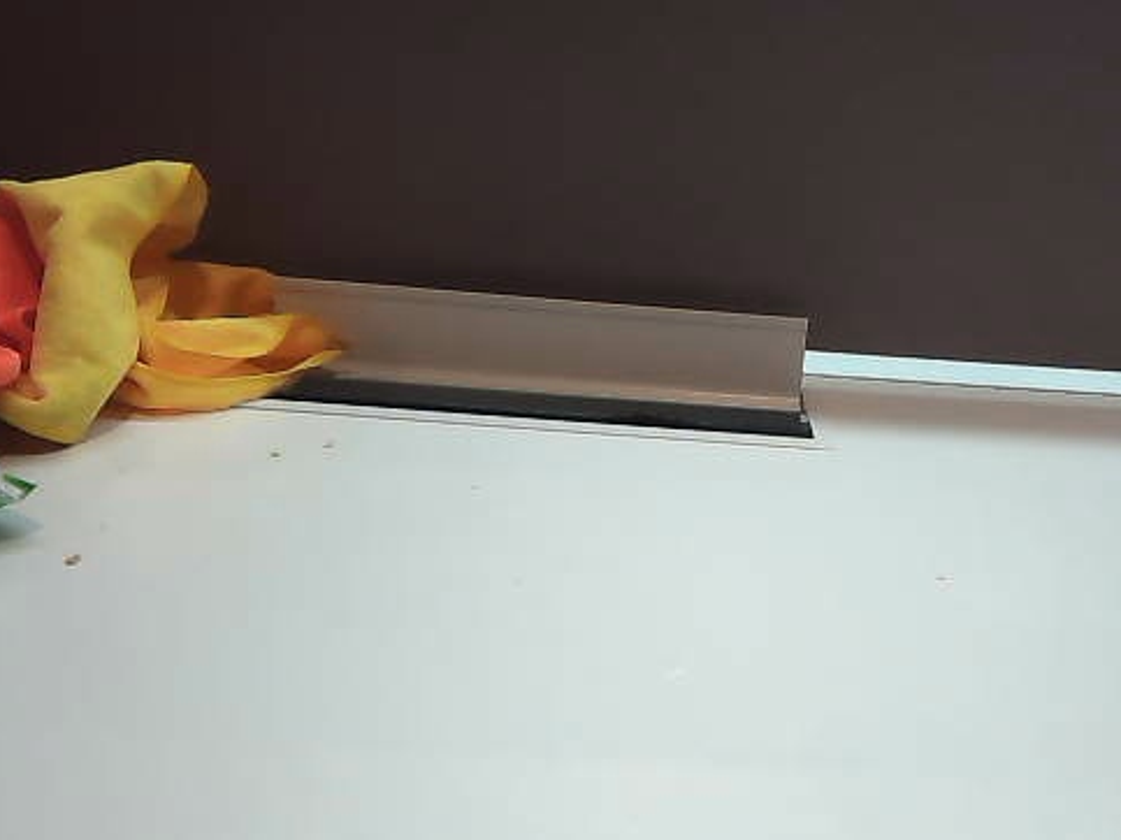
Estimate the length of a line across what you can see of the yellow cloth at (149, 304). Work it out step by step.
Actual size ≈ 14.0 cm
Edge pixels: (131, 166), (164, 410)
Apparent size = √((164 − 131)² + (410 − 166)²) = 246 px
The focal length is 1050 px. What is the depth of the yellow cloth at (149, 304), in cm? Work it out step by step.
Depth = focal length × actual size / apparent size = 1050 × 14.0 / 246 = 59.8 cm
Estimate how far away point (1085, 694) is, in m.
0.436
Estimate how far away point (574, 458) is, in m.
0.618
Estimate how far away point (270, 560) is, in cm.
48.2
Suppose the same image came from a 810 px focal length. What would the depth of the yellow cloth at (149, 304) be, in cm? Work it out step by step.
Depth = focal length × actual size / apparent size = 810 × 14.0 / 246 = 46.1 cm
